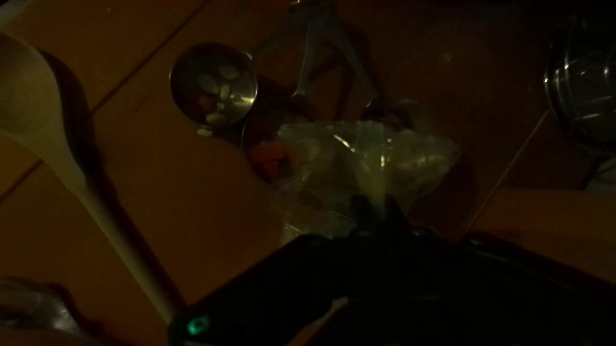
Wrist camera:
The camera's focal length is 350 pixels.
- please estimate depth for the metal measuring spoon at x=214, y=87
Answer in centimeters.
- 27.7 centimetres
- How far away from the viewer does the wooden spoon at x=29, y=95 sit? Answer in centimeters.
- 23.9 centimetres
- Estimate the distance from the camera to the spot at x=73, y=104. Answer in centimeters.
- 25.4 centimetres
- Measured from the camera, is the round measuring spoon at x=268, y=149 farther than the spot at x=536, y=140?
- No
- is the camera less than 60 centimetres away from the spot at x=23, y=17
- Yes
